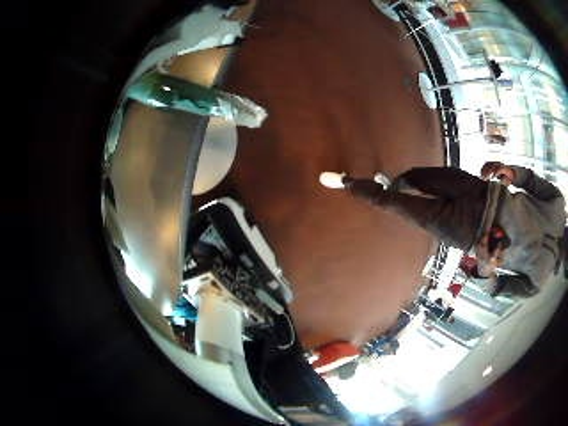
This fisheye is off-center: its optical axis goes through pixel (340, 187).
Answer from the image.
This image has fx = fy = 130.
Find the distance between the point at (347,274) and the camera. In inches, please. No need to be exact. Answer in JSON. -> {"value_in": 38}
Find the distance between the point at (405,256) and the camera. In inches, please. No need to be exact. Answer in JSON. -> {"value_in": 60}
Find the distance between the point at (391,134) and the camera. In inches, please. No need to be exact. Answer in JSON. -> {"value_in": 44}
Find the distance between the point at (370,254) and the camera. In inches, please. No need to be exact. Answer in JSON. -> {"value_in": 43}
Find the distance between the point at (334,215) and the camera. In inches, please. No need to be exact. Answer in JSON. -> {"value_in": 33}
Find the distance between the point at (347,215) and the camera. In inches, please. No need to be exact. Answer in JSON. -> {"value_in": 35}
